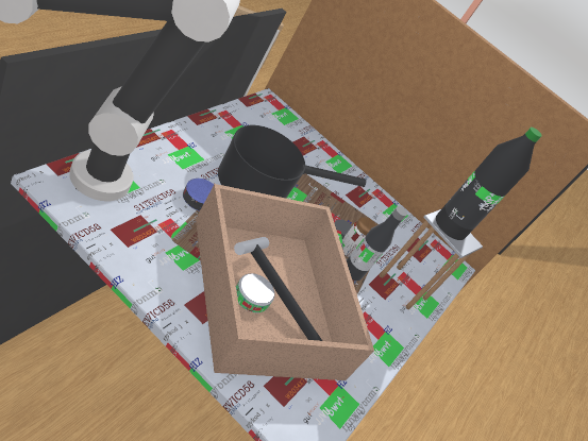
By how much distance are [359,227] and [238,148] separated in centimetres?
39.0

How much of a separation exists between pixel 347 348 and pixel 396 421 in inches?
58.73

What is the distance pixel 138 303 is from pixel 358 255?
1.820 ft

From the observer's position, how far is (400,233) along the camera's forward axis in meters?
1.833

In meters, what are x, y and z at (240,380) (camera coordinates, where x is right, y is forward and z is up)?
(-0.103, 1.251, -0.312)

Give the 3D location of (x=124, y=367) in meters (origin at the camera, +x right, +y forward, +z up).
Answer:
(-0.584, 2.229, -0.507)

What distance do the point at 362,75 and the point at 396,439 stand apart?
58.38 inches

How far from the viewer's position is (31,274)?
189.3cm

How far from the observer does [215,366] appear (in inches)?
48.64

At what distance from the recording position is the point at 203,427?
2.210 m

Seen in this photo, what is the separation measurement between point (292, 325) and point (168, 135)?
611mm

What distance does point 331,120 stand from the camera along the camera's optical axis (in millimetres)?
1964

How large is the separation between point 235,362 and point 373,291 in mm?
504

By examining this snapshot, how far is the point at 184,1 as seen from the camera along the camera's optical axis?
108.6 cm

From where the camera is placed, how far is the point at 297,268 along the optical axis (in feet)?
5.026

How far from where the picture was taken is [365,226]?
159.4 cm

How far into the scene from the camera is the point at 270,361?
49.05 inches

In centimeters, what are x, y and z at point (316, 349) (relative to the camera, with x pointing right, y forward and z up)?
(4.4, 124.4, -24.9)
